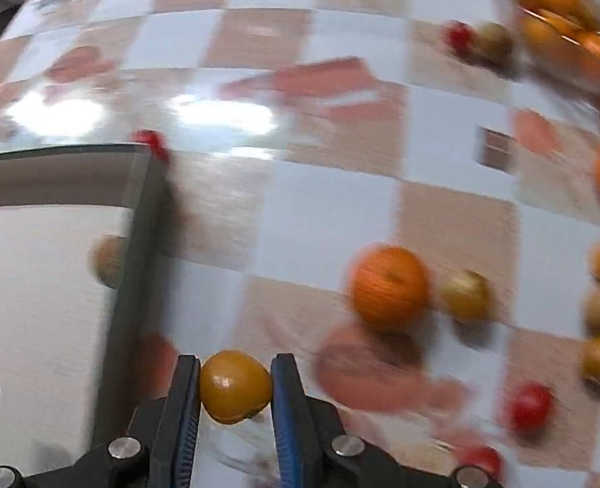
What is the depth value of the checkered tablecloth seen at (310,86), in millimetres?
Roughly 233 millimetres.
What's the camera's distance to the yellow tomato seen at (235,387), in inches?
Depth: 4.3 inches.
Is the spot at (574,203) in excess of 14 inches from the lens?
no
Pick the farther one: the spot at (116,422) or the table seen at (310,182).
the table seen at (310,182)
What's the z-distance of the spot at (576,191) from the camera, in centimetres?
About 19.6 centimetres from the camera.
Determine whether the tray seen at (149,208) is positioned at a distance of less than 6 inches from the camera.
no
